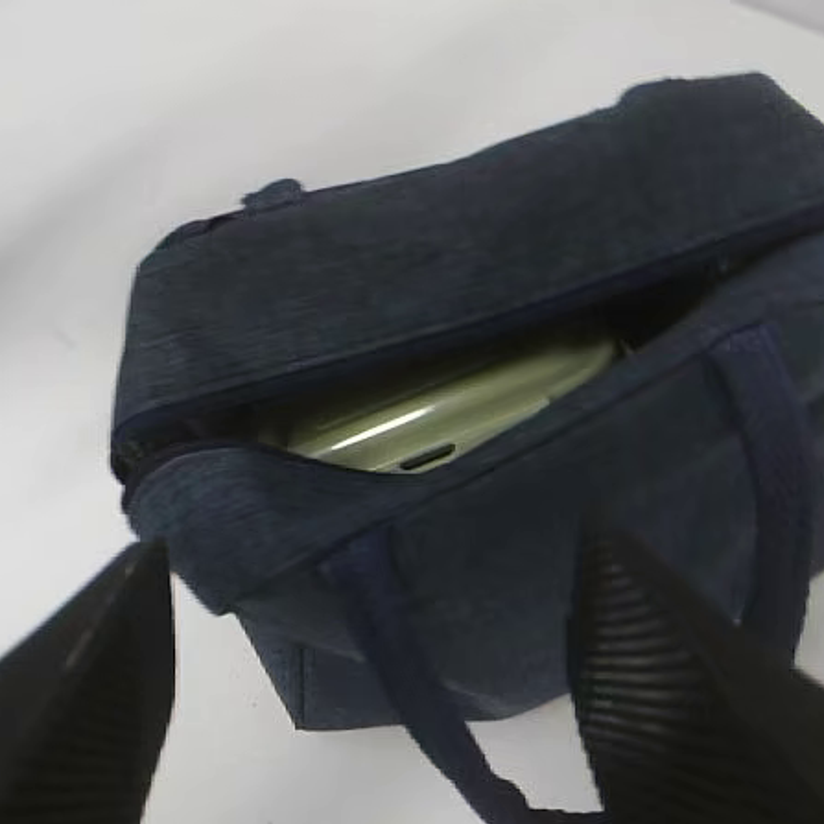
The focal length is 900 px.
Prompt: In the wrist camera, up or down from the end effector centerline, how far is the bag at pixel (694, 216)? (in metres)
Response: 0.019 up

Prompt: The bag at pixel (694, 216): still ahead of the fingertips after they advance 0.08 m in the direction they face?
Response: Yes

Prompt: Quick one: lateral offset from the jaws to the bag at pixel (694, 216)? (in metres)
Response: 0.091 right

